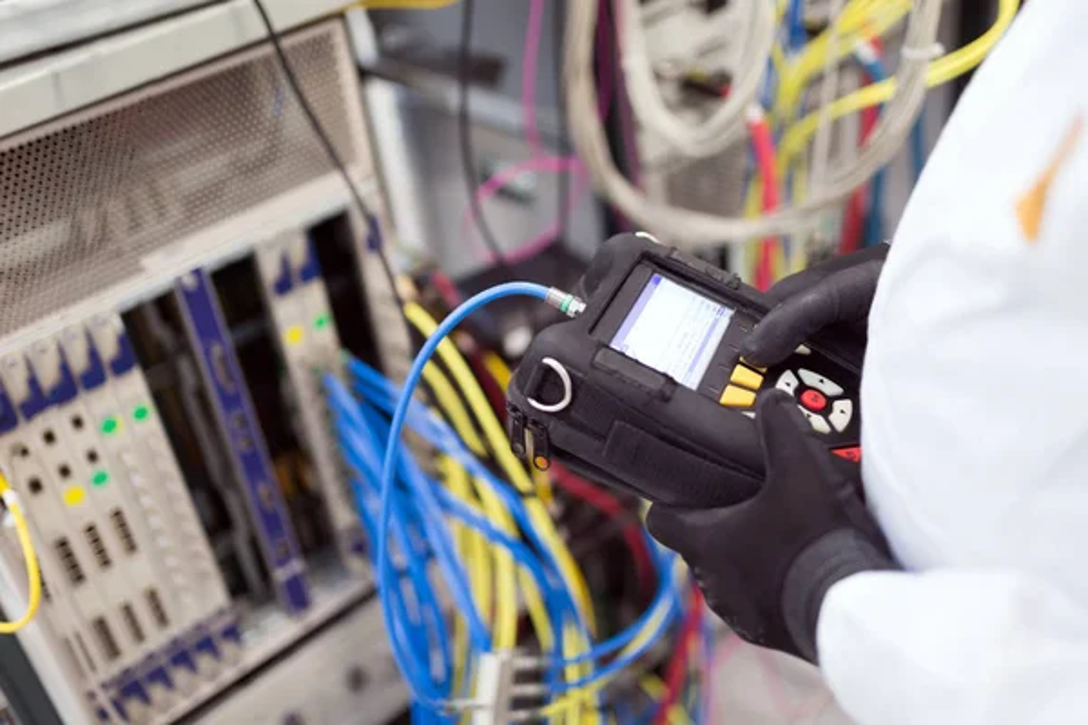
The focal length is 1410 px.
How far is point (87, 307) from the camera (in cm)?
87.8
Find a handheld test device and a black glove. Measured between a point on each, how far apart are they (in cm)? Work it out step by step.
Handheld test device: at (670, 379), depth ~ 76.8 cm
Black glove: at (778, 535), depth ~ 76.1 cm
Offset in the image plane ~ 10.2 cm
Depth offset = 76.8 - 76.1 = 0.7 cm
Distance = sqrt(offset in the image plane**2 + depth offset**2) = sqrt(10.2**2 + 0.7**2) = 10.2 cm
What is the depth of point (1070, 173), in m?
0.638
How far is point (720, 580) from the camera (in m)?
0.783
